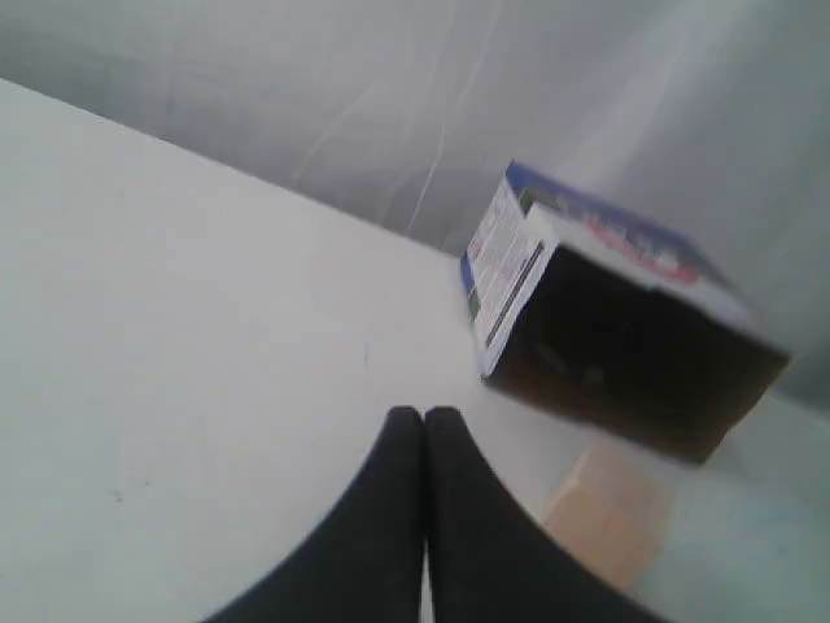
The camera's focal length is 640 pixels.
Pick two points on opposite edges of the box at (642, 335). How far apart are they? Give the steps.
Actual span ~ 31.1 cm
Endpoints: (464, 258), (766, 389)
Span in pixels = sqrt((766 - 464)**2 + (389 - 258)**2) = 329 px
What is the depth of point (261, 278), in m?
0.535
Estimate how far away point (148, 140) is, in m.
0.670
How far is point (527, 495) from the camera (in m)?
0.446
